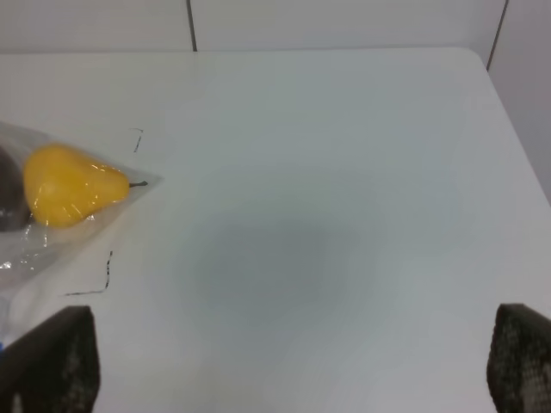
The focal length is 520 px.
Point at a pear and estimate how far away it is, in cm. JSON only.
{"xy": [70, 185], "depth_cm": 46.4}
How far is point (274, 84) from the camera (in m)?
0.619
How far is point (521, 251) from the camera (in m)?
0.438
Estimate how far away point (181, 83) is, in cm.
63.0
